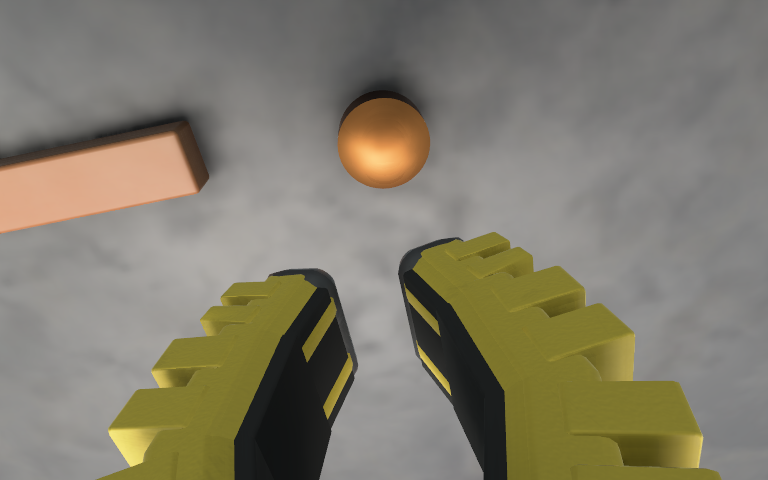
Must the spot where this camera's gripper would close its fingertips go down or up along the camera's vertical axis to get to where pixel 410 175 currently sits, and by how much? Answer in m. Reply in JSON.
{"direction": "up", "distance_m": 0.048}

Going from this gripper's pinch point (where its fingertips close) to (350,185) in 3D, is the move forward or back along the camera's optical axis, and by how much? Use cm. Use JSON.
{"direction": "forward", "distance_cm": 9.8}

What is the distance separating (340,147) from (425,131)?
33 millimetres

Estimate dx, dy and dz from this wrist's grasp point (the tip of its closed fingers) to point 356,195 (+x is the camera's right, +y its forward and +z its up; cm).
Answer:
(-1.1, 10.0, 4.2)

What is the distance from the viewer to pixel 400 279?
11.4 centimetres

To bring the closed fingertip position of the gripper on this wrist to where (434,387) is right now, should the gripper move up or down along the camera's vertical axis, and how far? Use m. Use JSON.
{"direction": "down", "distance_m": 0.059}

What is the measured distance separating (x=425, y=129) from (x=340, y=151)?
0.111 feet

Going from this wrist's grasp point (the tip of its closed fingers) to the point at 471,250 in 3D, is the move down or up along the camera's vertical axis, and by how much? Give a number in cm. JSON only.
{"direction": "up", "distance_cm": 2.0}

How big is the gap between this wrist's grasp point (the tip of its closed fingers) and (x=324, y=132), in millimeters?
112

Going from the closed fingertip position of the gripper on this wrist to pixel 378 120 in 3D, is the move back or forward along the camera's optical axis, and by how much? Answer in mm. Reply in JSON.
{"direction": "forward", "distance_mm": 65}

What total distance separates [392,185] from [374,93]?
0.04 m

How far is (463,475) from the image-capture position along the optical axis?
1.008 feet

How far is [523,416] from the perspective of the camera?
0.224 ft

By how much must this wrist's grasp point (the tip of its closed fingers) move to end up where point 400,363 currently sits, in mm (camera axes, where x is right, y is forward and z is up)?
(10, 146, -44)

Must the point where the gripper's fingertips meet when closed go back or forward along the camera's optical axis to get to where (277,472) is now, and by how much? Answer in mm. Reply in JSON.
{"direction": "back", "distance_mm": 33}

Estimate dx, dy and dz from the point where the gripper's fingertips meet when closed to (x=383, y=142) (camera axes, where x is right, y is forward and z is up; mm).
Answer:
(1, 67, 58)

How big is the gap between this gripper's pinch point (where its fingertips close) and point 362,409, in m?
0.18

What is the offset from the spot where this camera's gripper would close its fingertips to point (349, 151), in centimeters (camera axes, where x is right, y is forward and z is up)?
(-1.2, 7.2, 5.6)

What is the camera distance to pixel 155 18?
18.0 centimetres

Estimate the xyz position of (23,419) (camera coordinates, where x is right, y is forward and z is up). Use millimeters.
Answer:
(-194, 266, -97)
